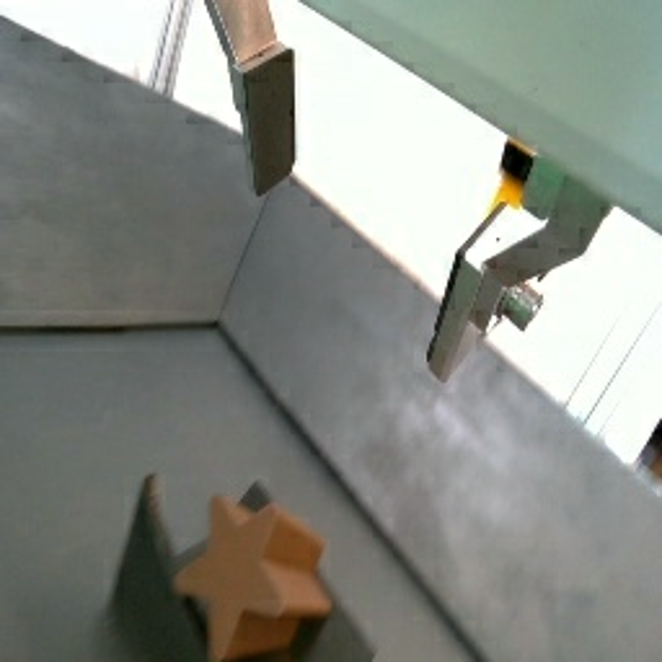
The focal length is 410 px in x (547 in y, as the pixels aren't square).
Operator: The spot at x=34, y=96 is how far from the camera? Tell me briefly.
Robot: Maybe 14.2 in.
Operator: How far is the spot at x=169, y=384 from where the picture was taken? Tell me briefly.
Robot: Close to 15.5 in.
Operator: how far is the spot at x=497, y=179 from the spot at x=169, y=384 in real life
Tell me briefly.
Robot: My estimate is 17.1 in.
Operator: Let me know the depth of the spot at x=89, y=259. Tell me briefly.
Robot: Roughly 15.2 in.
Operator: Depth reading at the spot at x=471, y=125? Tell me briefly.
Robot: Estimated at 21.0 in.
